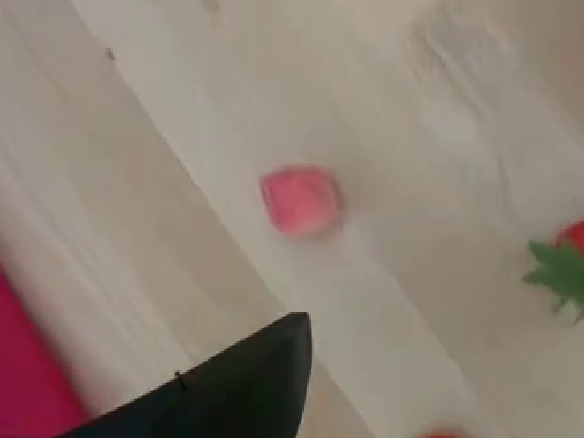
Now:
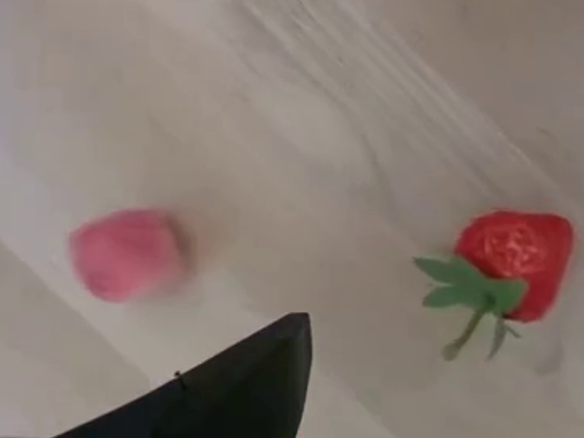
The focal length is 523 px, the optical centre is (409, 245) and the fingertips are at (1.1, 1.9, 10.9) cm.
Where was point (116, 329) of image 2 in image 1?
[269, 261]
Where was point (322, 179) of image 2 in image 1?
[455, 172]
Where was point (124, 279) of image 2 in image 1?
[303, 216]
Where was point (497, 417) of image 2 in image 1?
[556, 381]
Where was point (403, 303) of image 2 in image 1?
[498, 276]
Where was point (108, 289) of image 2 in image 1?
[290, 221]
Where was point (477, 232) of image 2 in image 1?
[574, 232]
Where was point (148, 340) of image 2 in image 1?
[292, 274]
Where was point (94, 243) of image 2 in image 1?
[287, 185]
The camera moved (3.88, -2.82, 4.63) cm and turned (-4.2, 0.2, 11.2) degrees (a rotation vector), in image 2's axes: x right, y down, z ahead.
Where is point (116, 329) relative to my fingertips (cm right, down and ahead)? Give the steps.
In image 1: (269, 261)
Lens distortion: small
With the camera's turn undone = (269, 261) rotated by (4.2, -0.2, -11.2) degrees = (269, 250)
Disparity in x = 269 - 116 = 153 px
Pixels from centre = 269 - 409 = -140 px
Depth = (focal length * move right - pixels from centre * move ahead) / disparity = (523 * 3.88 - (-140) * 4.63) / 153 = (2029.24 - (-648.2)) / 153 = 2677.44 / 153 = 17.5 cm
Right of the camera = (x - centre x) * depth / focal length = (116 - 409) * 17.5 / 523 = -9.8 cm
Down from the camera = (y - centre y) * depth / focal length = (329 - 245) * 17.5 / 523 = 2.8 cm
From the fingertips = (right, down, depth) - fingertips = (-9.8, 2.8, 17.5) - (1.1, 1.9, 10.9) = (-10.9, 0.9, 6.6) cm
Is that point where the fingertips would close? no
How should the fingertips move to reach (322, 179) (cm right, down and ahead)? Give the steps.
In image 1: (455, 172)
Lens distortion: small
With the camera's turn undone = (455, 172) rotated by (4.2, -0.2, -11.2) degrees = (435, 125)
Disparity in x = 435 - 322 = 113 px
Pixels from centre = 435 - 409 = 26 px
Depth = (focal length * move right - pixels from centre * move ahead) / disparity = (523 * 3.88 - 26 * 4.63) / 113 = (2029.24 - 120.38) / 113 = 1908.86 / 113 = 16.9 cm
Right of the camera = (x - centre x) * depth / focal length = (322 - 409) * 16.9 / 523 = -2.8 cm
Down from the camera = (y - centre y) * depth / focal length = (179 - 245) * 16.9 / 523 = -2.1 cm
From the fingertips = (right, down, depth) - fingertips = (-2.8, -2.1, 16.9) - (1.1, 1.9, 10.9) = (-3.9, -4.0, 6.0) cm
Is that point where the fingertips would close? no
